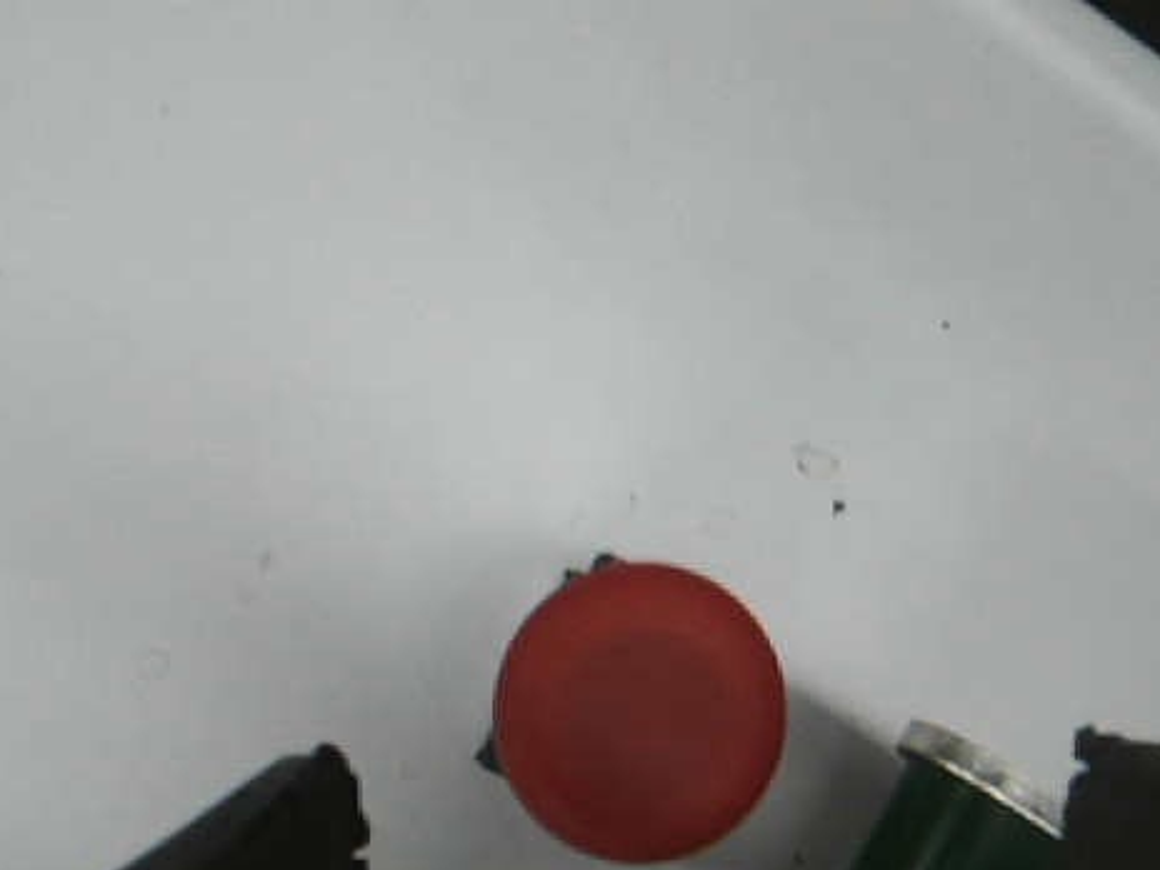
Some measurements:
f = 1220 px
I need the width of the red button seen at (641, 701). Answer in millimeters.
around 38 millimeters
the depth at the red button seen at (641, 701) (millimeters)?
around 159 millimeters
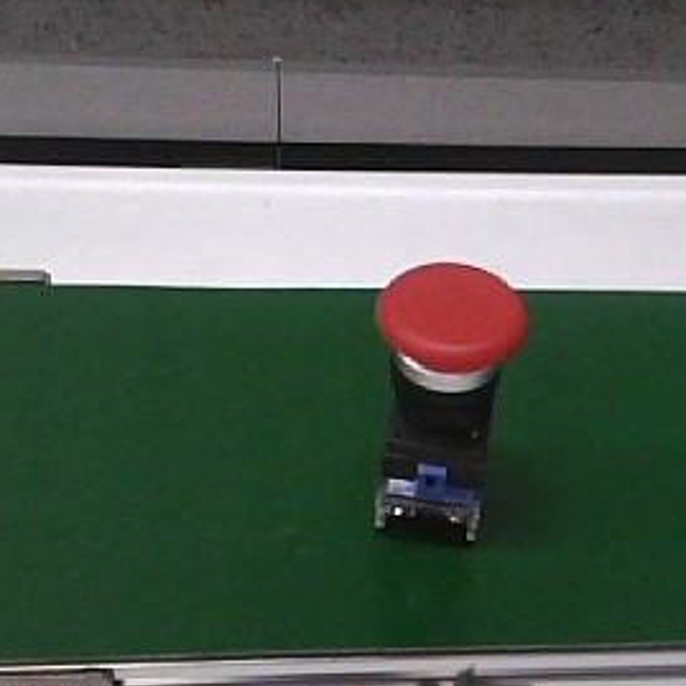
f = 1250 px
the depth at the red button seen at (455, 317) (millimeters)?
around 309 millimeters
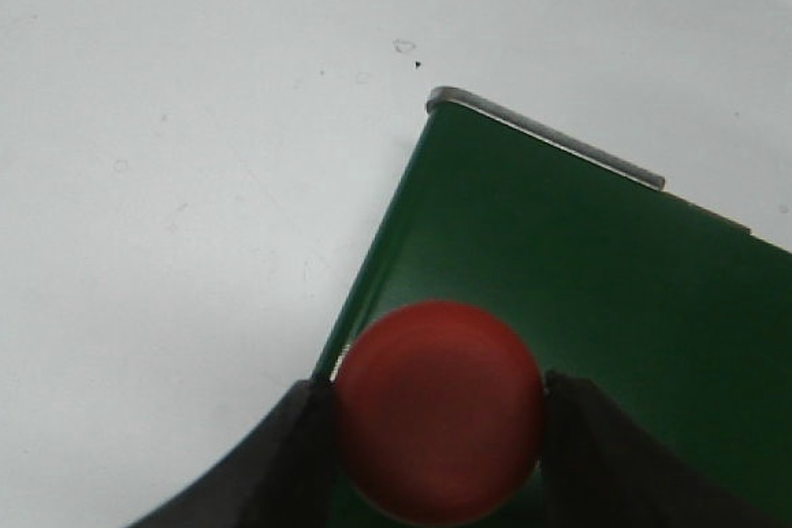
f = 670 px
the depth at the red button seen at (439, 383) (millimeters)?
around 120 millimeters
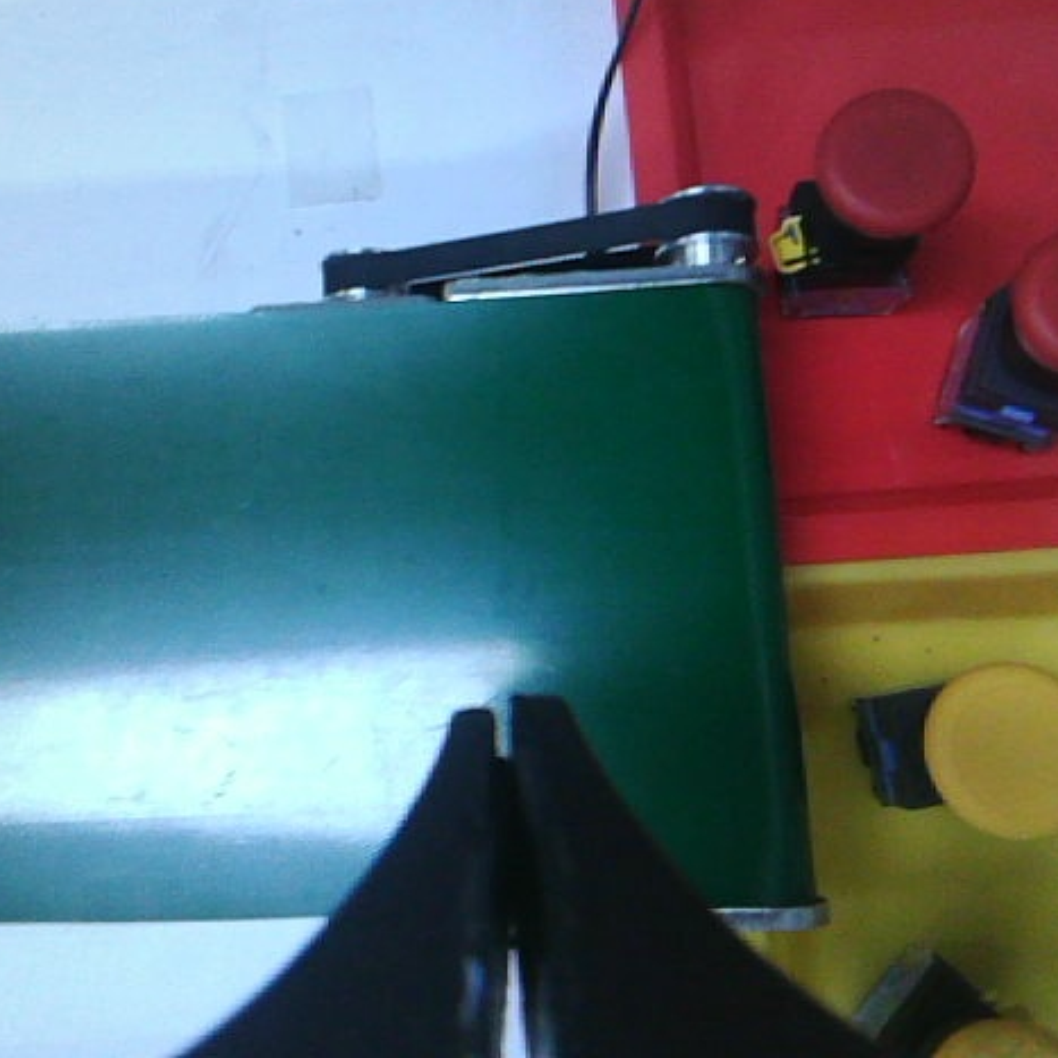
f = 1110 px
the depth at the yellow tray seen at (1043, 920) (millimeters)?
around 307 millimeters
